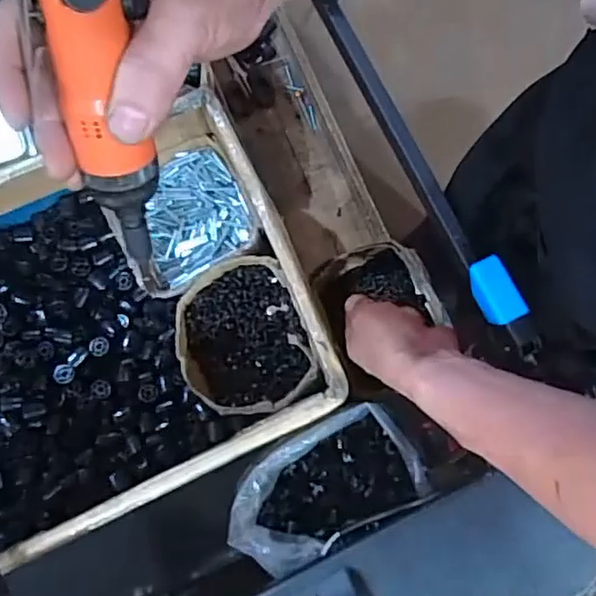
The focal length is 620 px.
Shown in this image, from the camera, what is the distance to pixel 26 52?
0.280 m

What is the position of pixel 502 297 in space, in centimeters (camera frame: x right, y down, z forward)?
(17.0, -0.3, 50.3)

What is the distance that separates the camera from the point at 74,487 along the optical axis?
0.677 m

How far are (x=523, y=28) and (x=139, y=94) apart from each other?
0.750 metres

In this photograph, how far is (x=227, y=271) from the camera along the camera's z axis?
2.298ft

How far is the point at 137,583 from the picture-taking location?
33.65 inches

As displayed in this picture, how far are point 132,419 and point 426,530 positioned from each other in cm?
34.6

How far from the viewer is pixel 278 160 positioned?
841mm

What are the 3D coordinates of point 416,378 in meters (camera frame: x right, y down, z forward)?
(0.095, 0.061, 0.487)

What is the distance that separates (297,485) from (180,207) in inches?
13.57

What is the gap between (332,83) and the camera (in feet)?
5.129

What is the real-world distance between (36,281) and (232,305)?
8.77 inches

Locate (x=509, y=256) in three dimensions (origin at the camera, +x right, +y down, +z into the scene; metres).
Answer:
(0.221, -0.046, 0.630)

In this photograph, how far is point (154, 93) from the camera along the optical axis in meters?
0.282

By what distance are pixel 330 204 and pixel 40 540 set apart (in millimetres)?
504

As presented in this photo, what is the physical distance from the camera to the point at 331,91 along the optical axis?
1583mm

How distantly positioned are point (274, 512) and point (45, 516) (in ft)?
0.826

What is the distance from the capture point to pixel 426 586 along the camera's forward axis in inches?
19.73
